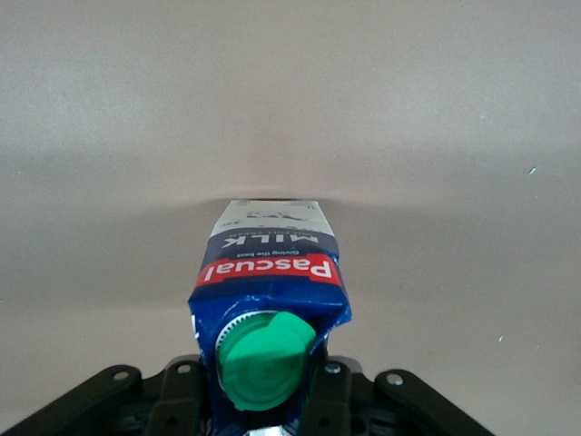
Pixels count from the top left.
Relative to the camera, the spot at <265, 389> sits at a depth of eleven centimetres.
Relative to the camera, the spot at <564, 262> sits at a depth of thirty-five centimetres.
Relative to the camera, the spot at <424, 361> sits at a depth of thirty-seven centimetres.
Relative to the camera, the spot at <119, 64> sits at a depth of twenty-eight centimetres.
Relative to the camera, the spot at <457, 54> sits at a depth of thirty centimetres.
